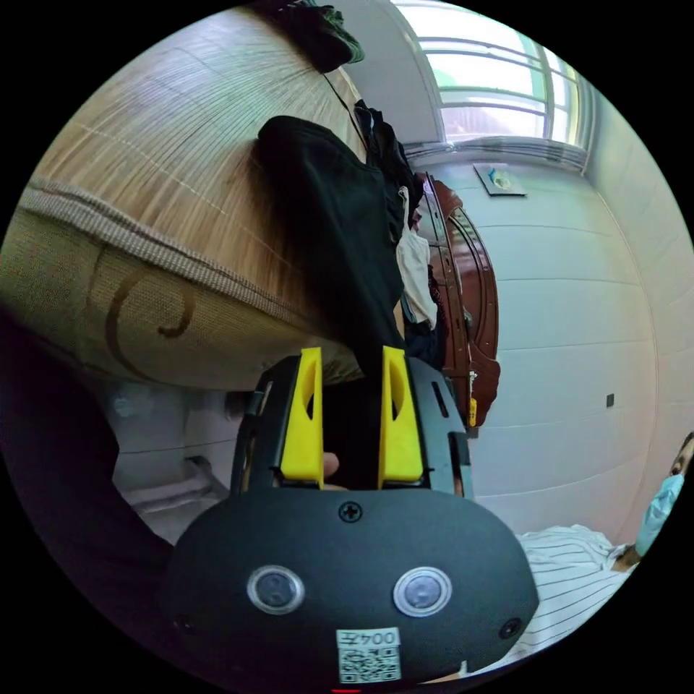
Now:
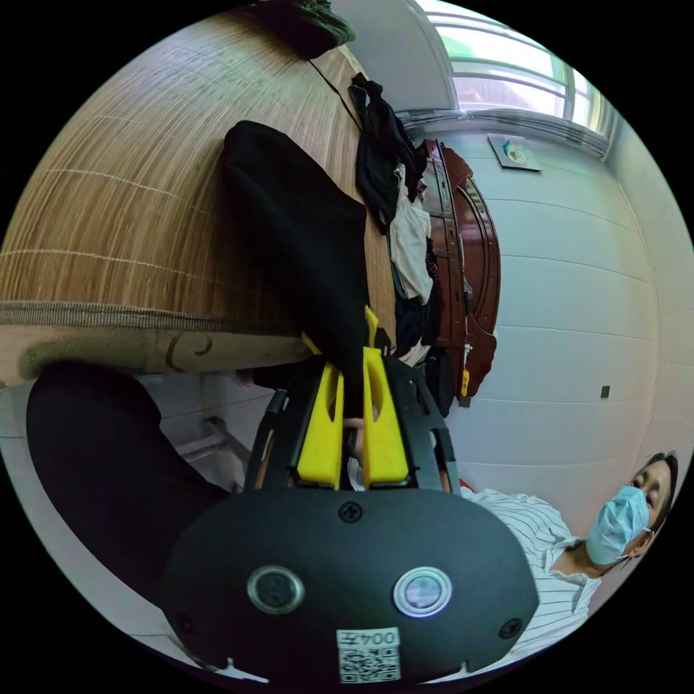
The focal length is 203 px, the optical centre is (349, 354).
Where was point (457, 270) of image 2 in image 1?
[456, 297]
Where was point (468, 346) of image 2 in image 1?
[472, 374]
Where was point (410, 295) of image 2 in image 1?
[418, 319]
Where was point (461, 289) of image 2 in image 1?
[461, 316]
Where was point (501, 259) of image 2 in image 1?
[496, 284]
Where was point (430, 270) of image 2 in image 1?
[433, 295]
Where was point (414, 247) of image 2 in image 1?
[418, 272]
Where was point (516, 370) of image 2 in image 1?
[521, 393]
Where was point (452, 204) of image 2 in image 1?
[446, 234]
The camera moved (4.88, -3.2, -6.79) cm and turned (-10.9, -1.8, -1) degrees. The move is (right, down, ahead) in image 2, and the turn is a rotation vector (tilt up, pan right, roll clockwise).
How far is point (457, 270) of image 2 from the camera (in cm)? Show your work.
Same point in image 1: (456, 297)
Lens distortion: too large to triangulate
Estimated depth ≈ 128.9 cm
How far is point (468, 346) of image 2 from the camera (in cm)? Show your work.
Same point in image 1: (472, 374)
Lens distortion: too large to triangulate
Estimated depth ≈ 133.2 cm
